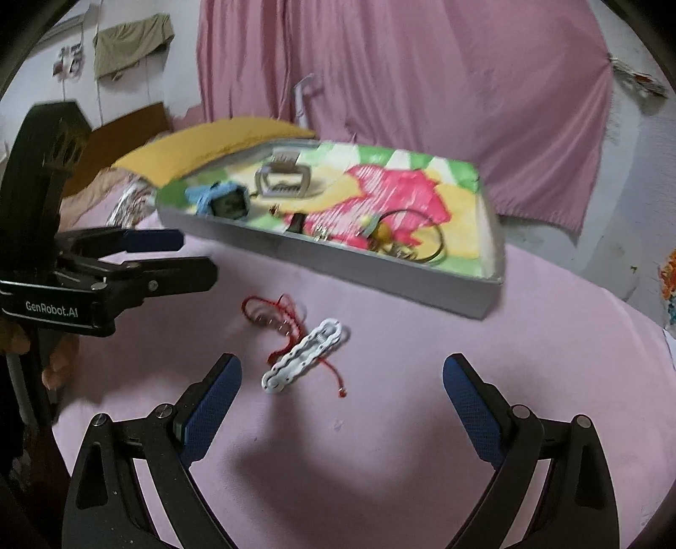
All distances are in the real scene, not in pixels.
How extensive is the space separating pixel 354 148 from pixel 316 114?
1.13 metres

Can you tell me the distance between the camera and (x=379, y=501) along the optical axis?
0.09 m

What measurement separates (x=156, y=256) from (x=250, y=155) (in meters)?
0.24

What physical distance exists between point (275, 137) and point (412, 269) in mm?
745

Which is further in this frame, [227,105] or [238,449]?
[227,105]

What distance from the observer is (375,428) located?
11.7 cm

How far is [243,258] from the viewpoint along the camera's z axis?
206 millimetres

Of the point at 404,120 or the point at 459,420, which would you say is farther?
the point at 404,120

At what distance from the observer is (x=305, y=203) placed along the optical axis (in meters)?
0.27

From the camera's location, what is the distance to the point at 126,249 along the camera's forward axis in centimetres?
14.5

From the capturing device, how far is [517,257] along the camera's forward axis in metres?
0.22

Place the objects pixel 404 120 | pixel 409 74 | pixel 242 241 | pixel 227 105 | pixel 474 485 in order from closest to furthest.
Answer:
pixel 474 485 < pixel 242 241 < pixel 409 74 < pixel 404 120 < pixel 227 105

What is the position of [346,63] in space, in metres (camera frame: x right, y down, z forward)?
(0.030, -1.089, 0.931)

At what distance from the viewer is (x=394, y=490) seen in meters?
0.09

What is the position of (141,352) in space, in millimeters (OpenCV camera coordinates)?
(-139, 47, 137)

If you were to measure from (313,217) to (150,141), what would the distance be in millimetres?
2392

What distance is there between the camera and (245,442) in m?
0.11

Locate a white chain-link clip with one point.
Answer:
(302, 356)
